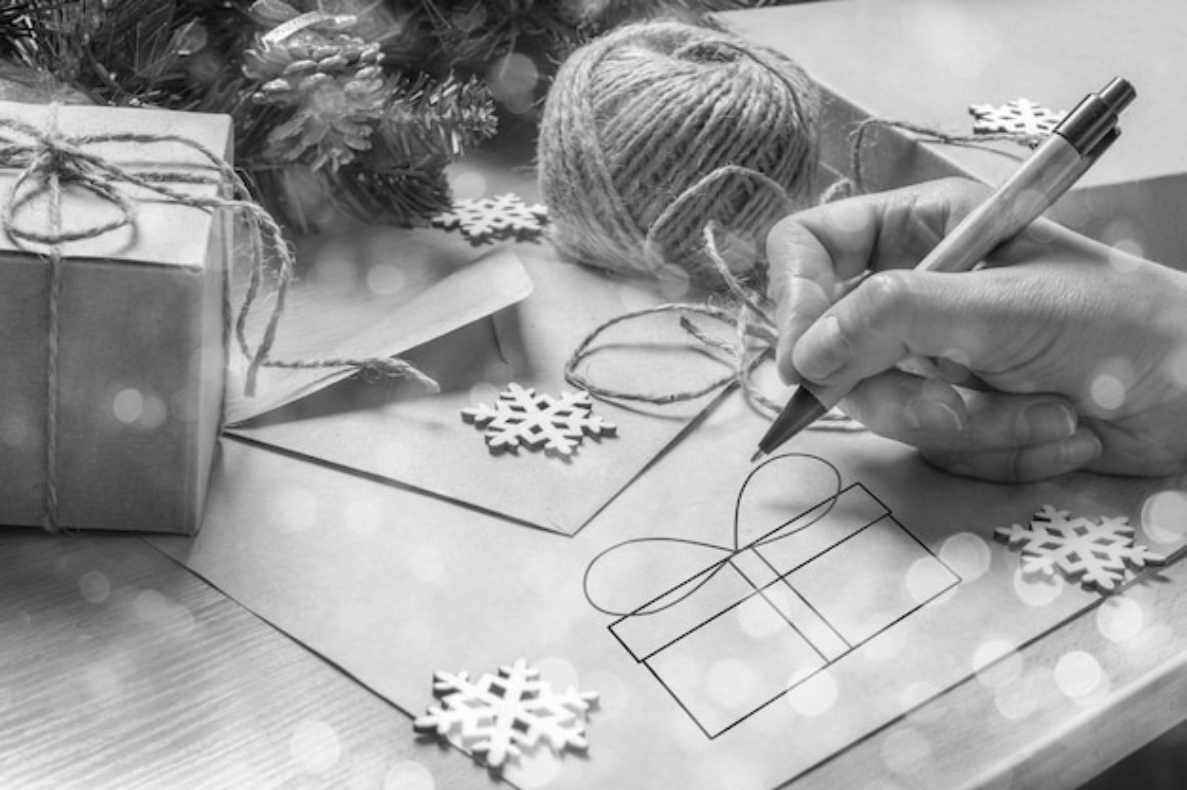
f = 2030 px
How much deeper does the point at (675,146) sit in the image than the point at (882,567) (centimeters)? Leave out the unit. 8.0
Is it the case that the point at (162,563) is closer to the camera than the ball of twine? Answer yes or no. yes
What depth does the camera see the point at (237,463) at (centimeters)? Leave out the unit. 49.4
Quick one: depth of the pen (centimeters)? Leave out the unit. 49.6
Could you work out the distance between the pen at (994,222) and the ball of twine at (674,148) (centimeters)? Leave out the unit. 9.8
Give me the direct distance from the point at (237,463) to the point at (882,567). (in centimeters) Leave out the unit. 15.7
